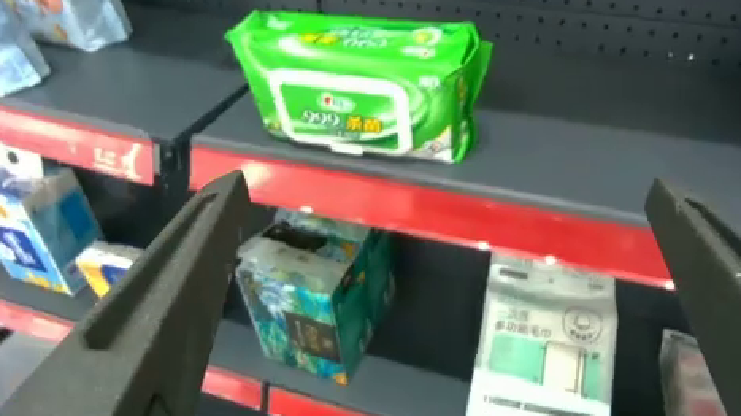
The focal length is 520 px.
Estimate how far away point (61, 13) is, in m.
0.559
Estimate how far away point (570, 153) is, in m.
0.442
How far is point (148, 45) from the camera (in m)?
0.603
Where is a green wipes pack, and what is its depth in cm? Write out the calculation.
Position in the image: (357, 81)
Edge pixels: (247, 79), (478, 93)
Apparent size = √((478 − 247)² + (93 − 79)²) = 231 px
Real size ≈ 18.2 cm
Depth = focal length × real size ÷ apparent size = 520 × 18.2 ÷ 231 = 41.0 cm
